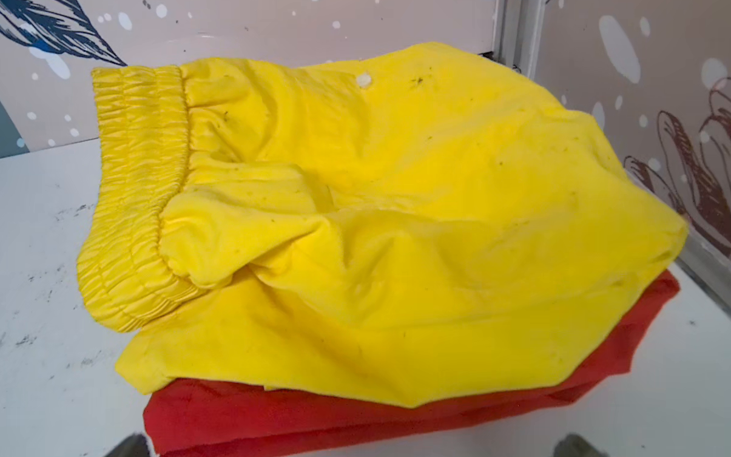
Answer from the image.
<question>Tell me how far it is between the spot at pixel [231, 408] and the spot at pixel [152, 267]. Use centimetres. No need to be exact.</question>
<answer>approx 6cm</answer>
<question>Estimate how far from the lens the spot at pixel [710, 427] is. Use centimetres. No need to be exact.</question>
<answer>Its depth is about 18cm.</answer>
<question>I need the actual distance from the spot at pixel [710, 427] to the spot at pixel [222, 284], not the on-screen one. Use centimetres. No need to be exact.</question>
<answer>Around 22cm, point to point.</answer>
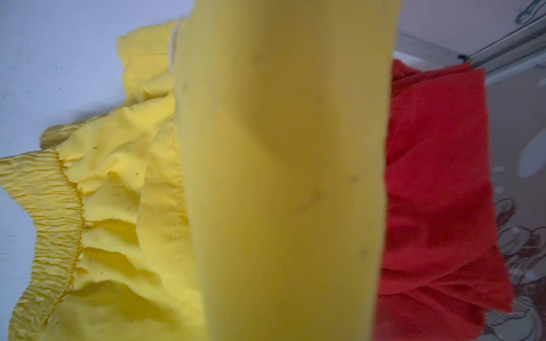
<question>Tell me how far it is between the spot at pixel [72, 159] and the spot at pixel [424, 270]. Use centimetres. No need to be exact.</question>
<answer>approx 35cm</answer>
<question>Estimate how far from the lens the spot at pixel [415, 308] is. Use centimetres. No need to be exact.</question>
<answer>Its depth is about 21cm.</answer>
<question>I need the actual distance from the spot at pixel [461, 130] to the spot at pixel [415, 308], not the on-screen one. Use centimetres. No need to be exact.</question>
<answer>Around 21cm, point to point.</answer>
